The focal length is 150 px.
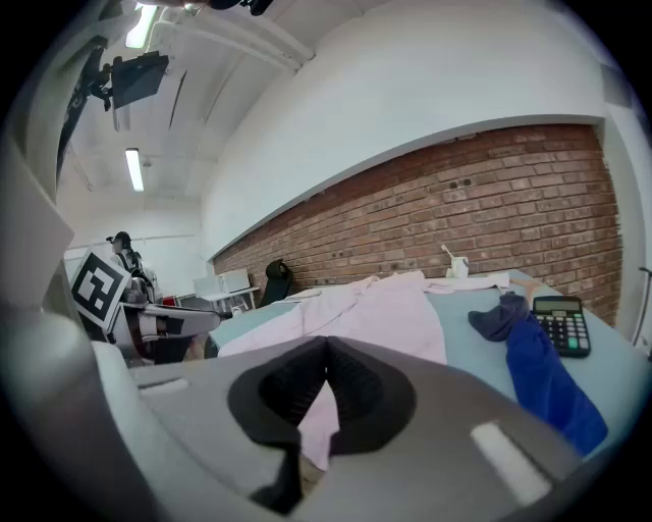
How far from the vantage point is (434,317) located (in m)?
0.329

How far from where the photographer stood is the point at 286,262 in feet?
4.564

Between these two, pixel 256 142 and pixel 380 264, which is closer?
pixel 380 264

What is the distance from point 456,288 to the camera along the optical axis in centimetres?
47.3

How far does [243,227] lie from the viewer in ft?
5.225

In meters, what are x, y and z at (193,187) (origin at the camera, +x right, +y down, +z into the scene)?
(-3.196, -1.713, 2.721)

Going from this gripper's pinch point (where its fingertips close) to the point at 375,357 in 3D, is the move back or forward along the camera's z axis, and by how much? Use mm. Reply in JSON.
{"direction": "back", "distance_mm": 31}

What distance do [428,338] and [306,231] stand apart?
108.5 cm

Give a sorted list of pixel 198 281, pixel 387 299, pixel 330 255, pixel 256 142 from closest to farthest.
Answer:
pixel 387 299 < pixel 330 255 < pixel 256 142 < pixel 198 281

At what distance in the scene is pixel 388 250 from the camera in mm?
833

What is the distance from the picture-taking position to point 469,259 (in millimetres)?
587

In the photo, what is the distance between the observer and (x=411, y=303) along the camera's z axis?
0.420 metres

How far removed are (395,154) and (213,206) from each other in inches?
120.14

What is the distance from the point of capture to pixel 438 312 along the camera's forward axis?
351 millimetres

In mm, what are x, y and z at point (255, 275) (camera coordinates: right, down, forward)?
(-926, 203, 1821)

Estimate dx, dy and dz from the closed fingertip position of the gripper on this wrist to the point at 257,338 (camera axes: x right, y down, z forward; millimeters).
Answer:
(-198, 174, 282)

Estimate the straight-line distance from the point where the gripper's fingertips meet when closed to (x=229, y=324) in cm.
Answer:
64.5

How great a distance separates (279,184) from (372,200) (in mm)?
751

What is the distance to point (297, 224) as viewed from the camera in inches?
49.19

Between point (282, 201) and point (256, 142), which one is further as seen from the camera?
point (256, 142)

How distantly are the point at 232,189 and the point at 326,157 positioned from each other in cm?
157.5

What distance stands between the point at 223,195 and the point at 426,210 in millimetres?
2580

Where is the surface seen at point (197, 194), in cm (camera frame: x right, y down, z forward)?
(-335.1, -167.0, 303.2)

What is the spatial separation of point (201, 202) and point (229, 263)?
7.377ft

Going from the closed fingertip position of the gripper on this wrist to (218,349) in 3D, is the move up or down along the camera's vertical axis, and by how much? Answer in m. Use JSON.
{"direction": "down", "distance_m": 0.227}

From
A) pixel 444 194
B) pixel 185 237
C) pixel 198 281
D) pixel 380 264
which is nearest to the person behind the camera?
pixel 444 194

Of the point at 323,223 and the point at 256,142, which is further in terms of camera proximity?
the point at 256,142
